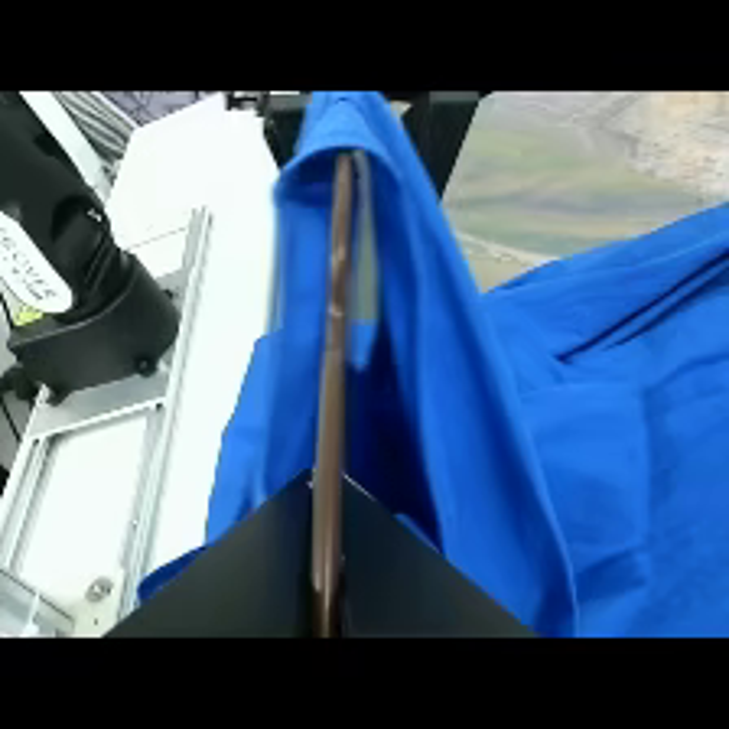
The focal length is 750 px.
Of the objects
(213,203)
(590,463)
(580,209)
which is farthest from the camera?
(213,203)

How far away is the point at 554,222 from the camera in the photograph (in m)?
0.64

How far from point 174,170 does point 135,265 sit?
34.2cm

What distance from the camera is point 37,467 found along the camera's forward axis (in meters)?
0.70

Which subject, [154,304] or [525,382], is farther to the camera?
[154,304]

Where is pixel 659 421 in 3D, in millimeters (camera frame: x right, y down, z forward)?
(217, 11, 473)

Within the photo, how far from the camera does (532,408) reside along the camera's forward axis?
486mm

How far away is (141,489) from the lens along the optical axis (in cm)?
62.6

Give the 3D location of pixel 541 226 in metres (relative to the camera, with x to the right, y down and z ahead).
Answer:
(0.196, -0.154, 0.648)

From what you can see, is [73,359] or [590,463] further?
[73,359]

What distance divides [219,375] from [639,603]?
1.326 ft

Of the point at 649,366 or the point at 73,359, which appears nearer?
the point at 649,366

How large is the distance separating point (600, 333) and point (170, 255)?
1.639ft

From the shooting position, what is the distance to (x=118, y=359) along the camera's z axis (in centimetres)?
71.2

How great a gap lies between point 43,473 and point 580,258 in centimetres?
50.8

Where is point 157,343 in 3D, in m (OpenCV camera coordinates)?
(-0.152, -0.058, 0.722)

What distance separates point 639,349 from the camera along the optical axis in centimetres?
52.1

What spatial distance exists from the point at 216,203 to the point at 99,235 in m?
0.24

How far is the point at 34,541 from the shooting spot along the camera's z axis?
642 millimetres

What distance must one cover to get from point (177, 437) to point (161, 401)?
5.0 cm

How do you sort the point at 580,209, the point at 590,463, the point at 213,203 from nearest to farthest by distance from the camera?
the point at 590,463
the point at 580,209
the point at 213,203

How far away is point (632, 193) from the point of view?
2.055ft

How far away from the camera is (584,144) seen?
27.37 inches
